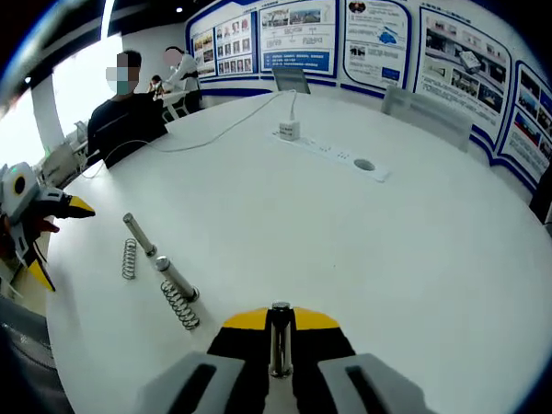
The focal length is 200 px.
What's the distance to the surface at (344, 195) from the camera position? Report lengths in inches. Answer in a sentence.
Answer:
It's 10 in away.
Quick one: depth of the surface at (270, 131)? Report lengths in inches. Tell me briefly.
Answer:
Estimated at 17 in.
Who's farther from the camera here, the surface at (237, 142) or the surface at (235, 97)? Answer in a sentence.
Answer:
The surface at (235, 97) is the farther one.
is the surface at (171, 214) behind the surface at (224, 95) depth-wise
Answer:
no
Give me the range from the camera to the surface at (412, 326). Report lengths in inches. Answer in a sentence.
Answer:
The depth is 5 in.
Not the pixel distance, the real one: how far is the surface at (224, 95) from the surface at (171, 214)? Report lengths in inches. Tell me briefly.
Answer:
About 148 in apart.
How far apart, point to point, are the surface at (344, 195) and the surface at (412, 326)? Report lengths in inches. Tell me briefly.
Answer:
Roughly 7 in in a straight line.
